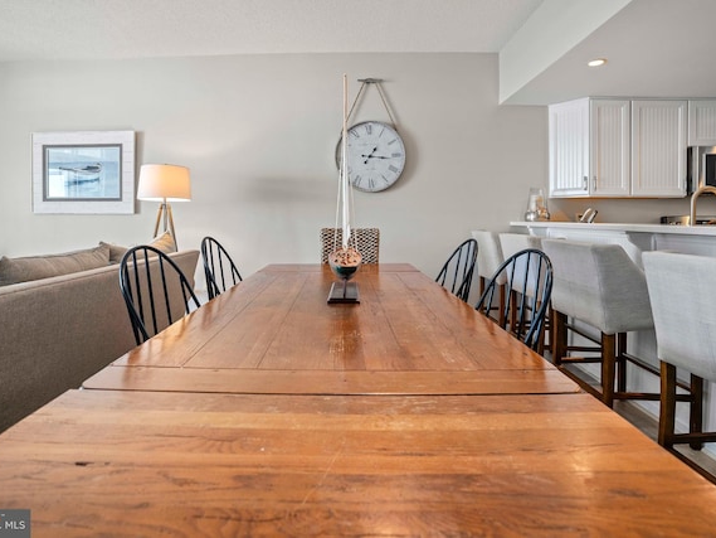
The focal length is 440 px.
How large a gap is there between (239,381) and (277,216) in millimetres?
3486

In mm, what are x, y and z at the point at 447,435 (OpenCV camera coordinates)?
(112, 208, 558)

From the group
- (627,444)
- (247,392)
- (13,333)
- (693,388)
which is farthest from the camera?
(693,388)

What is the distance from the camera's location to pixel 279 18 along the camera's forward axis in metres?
3.35

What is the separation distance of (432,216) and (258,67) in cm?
211

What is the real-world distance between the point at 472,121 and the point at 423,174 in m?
0.65

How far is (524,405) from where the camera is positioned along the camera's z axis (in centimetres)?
66

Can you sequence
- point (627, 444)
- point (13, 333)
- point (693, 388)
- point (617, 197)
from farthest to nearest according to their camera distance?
point (617, 197) > point (693, 388) > point (13, 333) > point (627, 444)

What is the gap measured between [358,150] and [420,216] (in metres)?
0.84

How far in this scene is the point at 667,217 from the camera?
13.8 feet

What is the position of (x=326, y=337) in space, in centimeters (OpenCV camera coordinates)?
(-8, 16, 106)

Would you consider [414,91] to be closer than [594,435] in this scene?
No

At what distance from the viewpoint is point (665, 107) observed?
3.92m

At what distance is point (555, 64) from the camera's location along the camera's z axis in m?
3.13

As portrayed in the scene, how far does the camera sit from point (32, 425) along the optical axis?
56 centimetres

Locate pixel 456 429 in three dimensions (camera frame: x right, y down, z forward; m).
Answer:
(0.13, 0.21, 0.58)

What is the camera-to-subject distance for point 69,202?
13.6 ft

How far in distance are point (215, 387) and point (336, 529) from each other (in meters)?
0.41

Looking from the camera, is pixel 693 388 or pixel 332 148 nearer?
pixel 693 388

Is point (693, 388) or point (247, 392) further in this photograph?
point (693, 388)

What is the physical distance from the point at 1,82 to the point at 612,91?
5.56 meters

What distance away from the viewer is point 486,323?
1.19 m

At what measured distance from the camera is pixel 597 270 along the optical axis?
1972 mm
